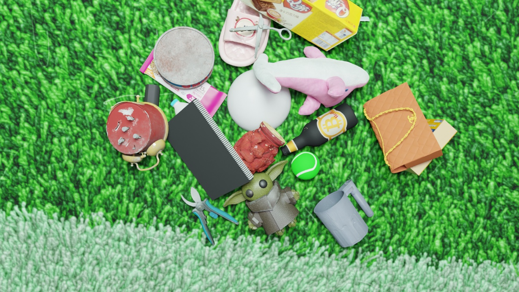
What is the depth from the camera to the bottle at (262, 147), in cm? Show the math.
Opposite edges: (243, 161), (280, 134)
Physical span across the line of sight ~ 10.2 cm
Span in pixels = sqrt((280 - 243)**2 + (161 - 134)**2) = 46 px
Focal length ~ 370 px
Depth = focal length * physical span / span in pixels = 370 * 10.2 / 46 = 82.0 cm
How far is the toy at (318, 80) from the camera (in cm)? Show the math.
Opposite edges: (258, 56), (348, 95)
Physical span across the line of sight ~ 21.5 cm
Span in pixels = sqrt((348 - 258)**2 + (95 - 56)**2) = 98 px
Depth = focal length * physical span / span in pixels = 370 * 21.5 / 98 = 81.2 cm
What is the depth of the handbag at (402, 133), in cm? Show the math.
Opposite edges: (382, 93), (418, 164)
Physical span across the line of sight ~ 17.3 cm
Span in pixels = sqrt((418 - 382)**2 + (164 - 93)**2) = 80 px
Depth = focal length * physical span / span in pixels = 370 * 17.3 / 80 = 80.0 cm
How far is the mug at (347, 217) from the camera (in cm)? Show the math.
Opposite edges: (329, 194), (362, 238)
Physical span across the line of sight ~ 13.0 cm
Span in pixels = sqrt((362 - 329)**2 + (238 - 194)**2) = 55 px
Depth = focal length * physical span / span in pixels = 370 * 13.0 / 55 = 87.5 cm
